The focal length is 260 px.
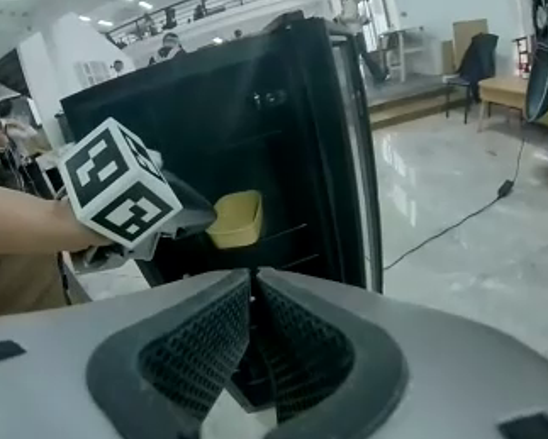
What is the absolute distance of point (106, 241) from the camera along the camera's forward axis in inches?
8.91

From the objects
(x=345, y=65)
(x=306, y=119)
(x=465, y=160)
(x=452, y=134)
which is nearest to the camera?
(x=306, y=119)

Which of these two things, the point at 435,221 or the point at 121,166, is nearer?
the point at 121,166

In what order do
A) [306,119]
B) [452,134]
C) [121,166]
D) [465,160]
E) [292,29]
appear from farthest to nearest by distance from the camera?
[452,134] > [465,160] > [306,119] > [292,29] > [121,166]

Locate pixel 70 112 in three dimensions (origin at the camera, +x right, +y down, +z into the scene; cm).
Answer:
(-29.8, -13.8, 28.5)

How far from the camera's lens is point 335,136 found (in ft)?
1.18

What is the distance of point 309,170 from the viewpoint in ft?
1.40

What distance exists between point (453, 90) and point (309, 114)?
3.28 meters

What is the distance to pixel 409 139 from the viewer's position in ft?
7.35

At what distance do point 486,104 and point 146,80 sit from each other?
3.01m

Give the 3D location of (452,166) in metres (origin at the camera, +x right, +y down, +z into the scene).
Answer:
(1.319, -0.315, 1.689)

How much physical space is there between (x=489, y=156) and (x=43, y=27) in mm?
5287

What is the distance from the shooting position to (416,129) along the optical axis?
2393 millimetres

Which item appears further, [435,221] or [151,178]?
[435,221]

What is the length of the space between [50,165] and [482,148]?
4791 mm

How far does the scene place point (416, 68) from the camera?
3118 mm

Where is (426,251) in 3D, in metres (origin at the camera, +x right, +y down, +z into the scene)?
(0.745, 0.188, 1.218)

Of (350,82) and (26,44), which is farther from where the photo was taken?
(26,44)

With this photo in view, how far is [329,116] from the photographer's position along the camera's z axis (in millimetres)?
341

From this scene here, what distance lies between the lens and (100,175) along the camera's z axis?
0.572 feet

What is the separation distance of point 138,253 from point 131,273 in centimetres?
170.0

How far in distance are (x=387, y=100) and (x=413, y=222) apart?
6.621ft

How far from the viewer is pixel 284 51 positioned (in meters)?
0.31
